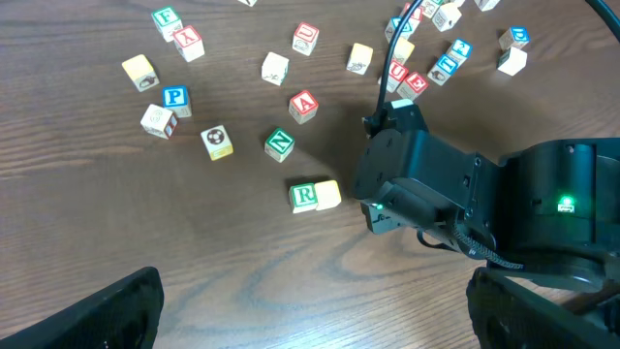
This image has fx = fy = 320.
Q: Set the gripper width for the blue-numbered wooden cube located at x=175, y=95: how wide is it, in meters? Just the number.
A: 0.032
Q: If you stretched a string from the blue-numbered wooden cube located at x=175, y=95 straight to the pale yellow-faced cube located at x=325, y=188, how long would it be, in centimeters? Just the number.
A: 22.7
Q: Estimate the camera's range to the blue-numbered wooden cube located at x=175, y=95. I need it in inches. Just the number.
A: 15.9
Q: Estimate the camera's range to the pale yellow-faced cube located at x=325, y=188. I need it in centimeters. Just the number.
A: 40.3
